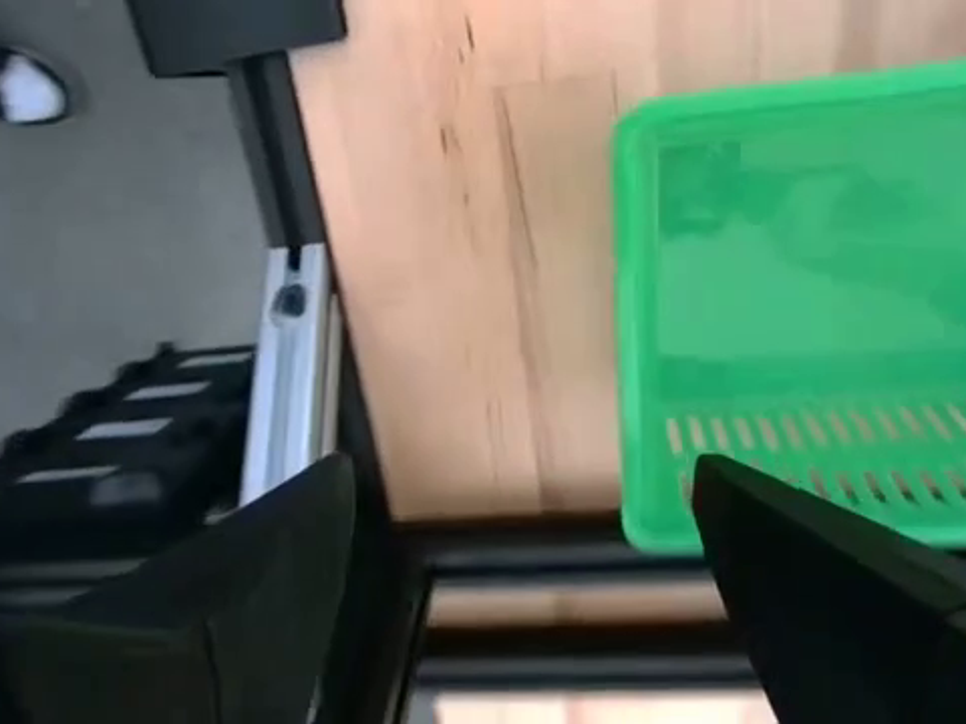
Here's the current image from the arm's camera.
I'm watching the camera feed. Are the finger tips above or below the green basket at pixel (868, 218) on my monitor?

below

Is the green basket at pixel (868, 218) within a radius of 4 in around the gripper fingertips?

no

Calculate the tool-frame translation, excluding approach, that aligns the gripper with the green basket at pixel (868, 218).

right by 4.0 in, then up by 1.2 in

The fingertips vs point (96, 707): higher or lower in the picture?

higher

